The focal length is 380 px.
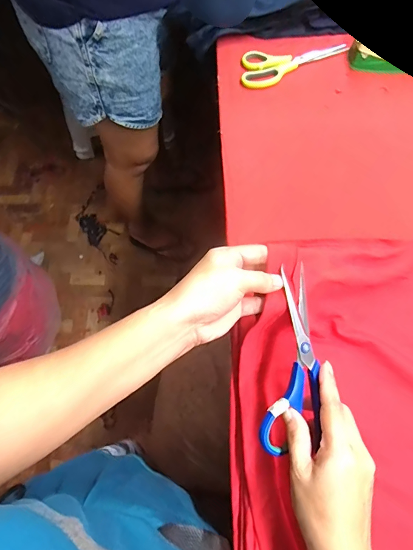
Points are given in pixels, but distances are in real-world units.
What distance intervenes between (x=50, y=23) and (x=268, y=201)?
0.50 m

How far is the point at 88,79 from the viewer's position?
727 mm

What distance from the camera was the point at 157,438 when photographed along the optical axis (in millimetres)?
1041

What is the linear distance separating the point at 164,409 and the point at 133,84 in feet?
2.65

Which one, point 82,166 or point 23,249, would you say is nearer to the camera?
point 23,249

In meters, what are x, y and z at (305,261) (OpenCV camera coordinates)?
(0.094, -0.013, 0.359)

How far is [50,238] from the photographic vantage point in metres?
1.56

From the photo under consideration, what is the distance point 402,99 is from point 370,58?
8.8 cm

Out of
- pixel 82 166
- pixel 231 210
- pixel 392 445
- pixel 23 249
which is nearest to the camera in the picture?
pixel 392 445

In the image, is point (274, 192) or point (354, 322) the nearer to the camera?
point (354, 322)

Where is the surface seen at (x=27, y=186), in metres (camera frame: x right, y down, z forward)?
(-0.811, -0.402, 1.697)

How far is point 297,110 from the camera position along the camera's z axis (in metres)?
0.61

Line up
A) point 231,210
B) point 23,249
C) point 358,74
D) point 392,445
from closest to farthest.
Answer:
point 392,445, point 231,210, point 358,74, point 23,249

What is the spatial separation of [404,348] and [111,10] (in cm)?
71.0

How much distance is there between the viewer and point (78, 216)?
159.5 cm

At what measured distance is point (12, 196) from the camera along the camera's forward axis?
1.65 m

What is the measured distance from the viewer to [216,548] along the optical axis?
0.31m

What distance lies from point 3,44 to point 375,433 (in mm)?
1871

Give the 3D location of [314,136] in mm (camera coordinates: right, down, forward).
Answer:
(170, -217, 588)

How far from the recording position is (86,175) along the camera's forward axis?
1.66 meters

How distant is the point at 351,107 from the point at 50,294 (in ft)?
3.38

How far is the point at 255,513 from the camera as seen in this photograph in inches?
14.26

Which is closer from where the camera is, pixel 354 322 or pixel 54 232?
pixel 354 322
